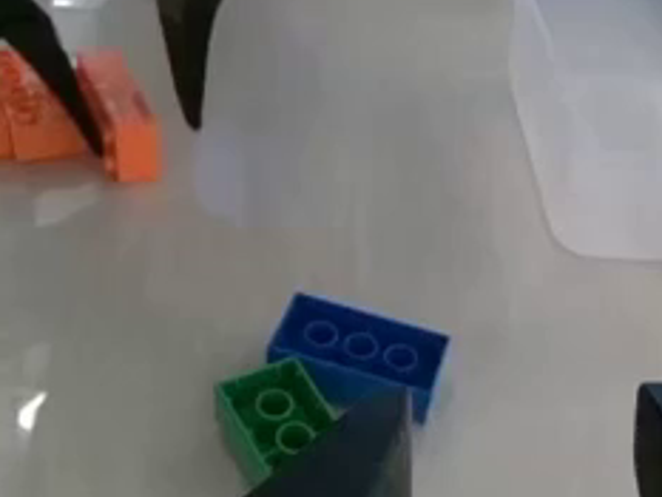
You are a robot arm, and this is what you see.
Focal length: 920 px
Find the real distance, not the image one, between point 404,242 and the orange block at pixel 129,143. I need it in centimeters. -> 13.1 cm.
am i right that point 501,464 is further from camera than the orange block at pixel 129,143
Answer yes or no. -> No.
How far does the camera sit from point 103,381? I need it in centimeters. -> 35.6 cm.
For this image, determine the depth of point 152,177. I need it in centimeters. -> 44.4 cm.
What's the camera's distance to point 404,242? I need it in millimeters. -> 426 mm.
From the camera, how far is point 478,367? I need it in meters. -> 0.372 m.
